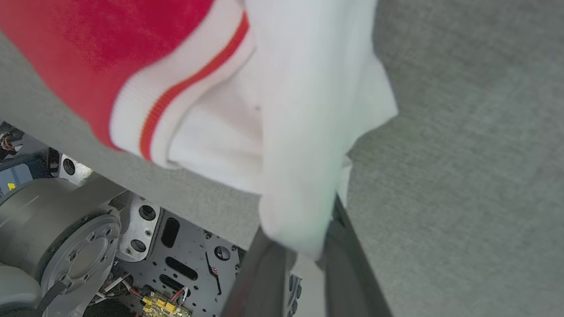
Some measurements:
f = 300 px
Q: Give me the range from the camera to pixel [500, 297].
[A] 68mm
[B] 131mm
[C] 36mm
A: B
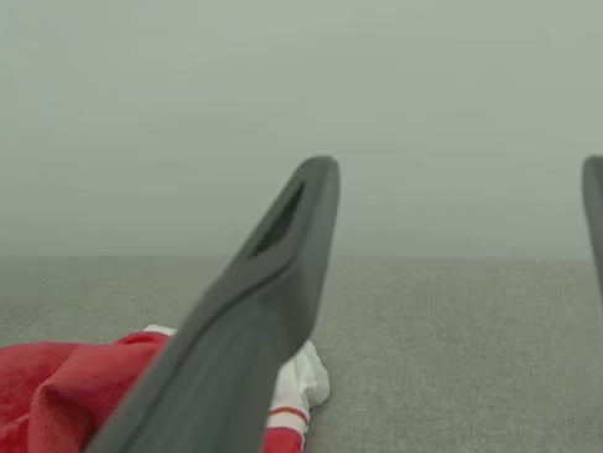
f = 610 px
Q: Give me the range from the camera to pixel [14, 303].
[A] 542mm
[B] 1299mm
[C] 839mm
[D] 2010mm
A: A
